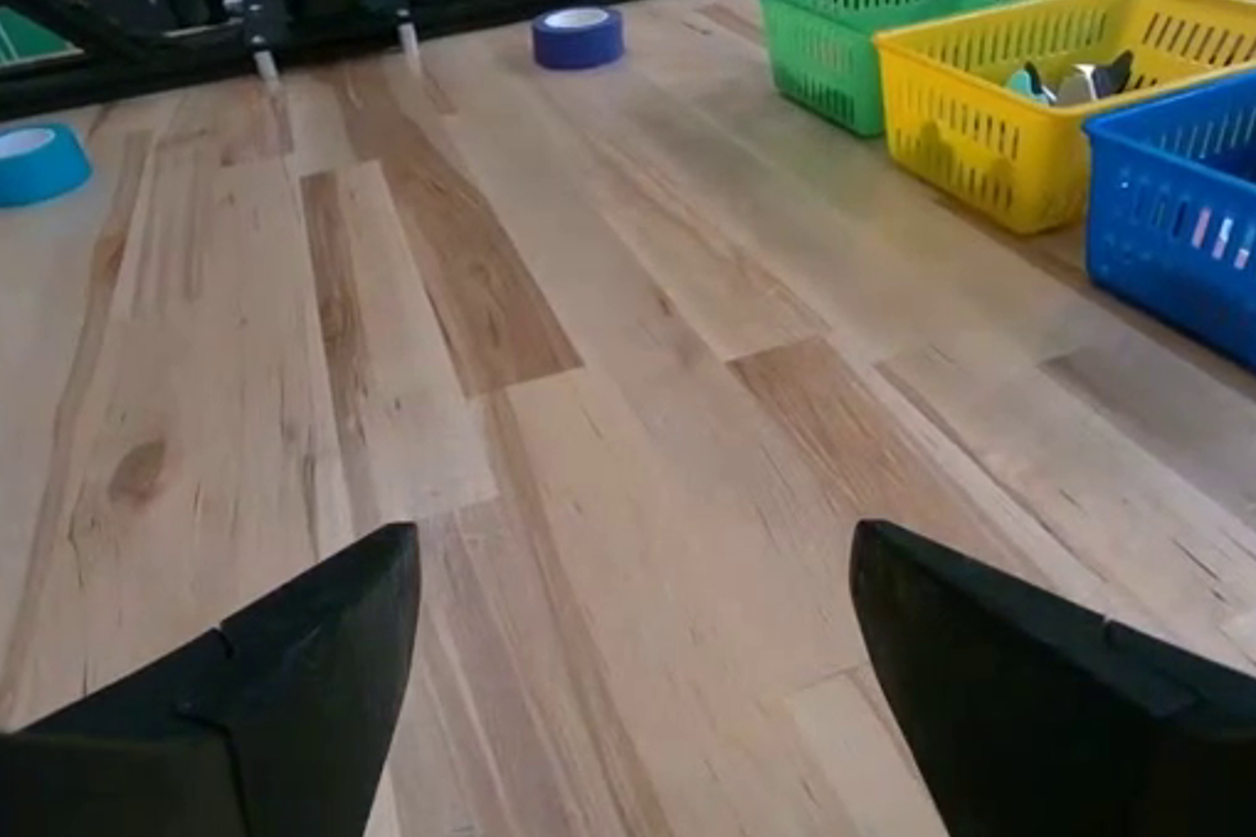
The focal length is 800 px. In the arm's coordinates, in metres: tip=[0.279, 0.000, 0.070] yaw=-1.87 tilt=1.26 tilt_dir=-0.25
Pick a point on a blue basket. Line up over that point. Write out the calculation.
Blue basket: at (1212, 243)
Where the gripper would land: (680, 827)
Error right in the picture ≈ 0.177 m
Error up in the picture ≈ 0.145 m
Picture right, in the arm's axes = (cos(yaw), sin(yaw)) = (cos(-1.87), sin(-1.87)) = (-0.295, -0.956)
Picture up, in the arm's axes = (-sin(yaw), cos(yaw)) = (0.956, -0.295)
Move = error right · picture right + error up · picture up = 0.177 · (-0.295, -0.956) + 0.145 · (0.956, -0.295) = (0.086, -0.212) m
New position = tip + move = (0.279, 0.000) + (0.086, -0.212) = (0.365, -0.212) m
Distance to move = √(0.086² + (-0.212)²) = 0.229 m
Already lined up (within 0.02 m)? 0.229 ≥ 0.02, so no
